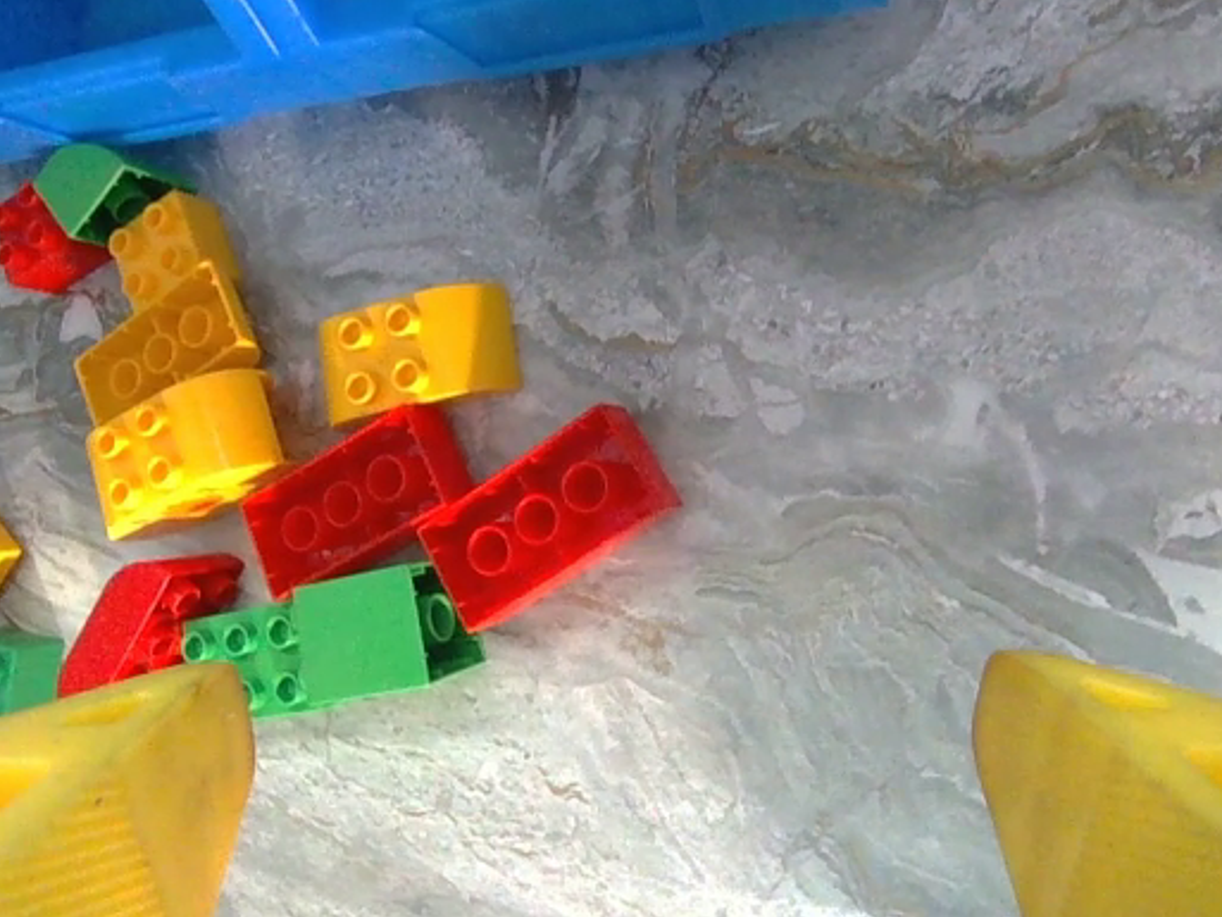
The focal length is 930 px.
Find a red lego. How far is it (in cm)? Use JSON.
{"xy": [546, 510], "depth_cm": 24.5}
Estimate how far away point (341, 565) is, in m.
0.259
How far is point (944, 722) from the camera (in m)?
0.221
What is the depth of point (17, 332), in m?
0.350
